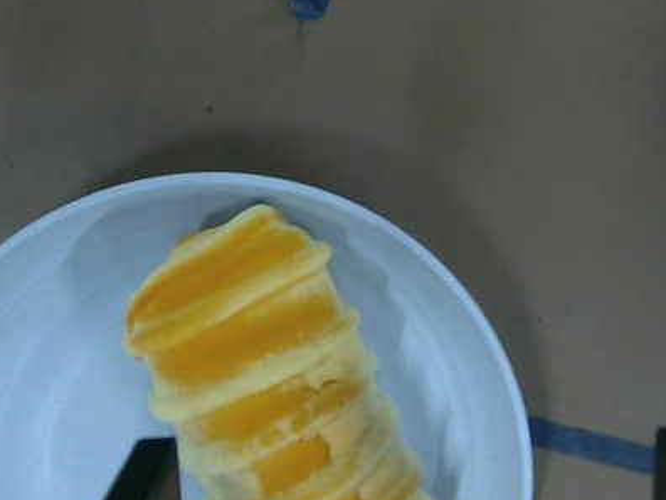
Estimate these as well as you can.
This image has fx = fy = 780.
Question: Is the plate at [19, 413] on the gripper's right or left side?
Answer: left

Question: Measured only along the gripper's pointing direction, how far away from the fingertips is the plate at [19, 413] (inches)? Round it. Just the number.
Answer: 4

